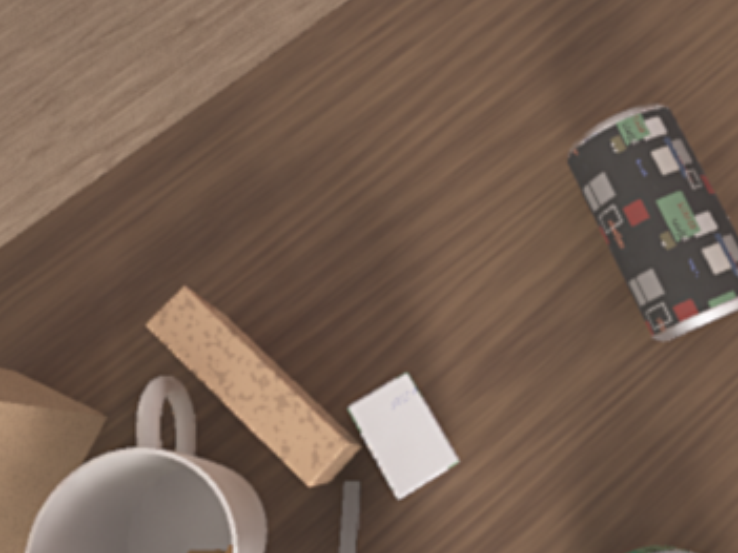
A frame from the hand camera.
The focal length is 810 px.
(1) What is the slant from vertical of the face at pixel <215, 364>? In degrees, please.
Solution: 90
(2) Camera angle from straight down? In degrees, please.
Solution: 13
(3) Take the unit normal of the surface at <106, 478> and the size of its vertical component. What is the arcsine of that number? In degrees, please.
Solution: 3
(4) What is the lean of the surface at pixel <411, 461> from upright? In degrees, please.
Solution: 90
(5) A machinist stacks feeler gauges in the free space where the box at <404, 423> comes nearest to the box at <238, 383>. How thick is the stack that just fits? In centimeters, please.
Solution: 0.7
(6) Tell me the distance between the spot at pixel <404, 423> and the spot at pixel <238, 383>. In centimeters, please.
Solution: 8.2
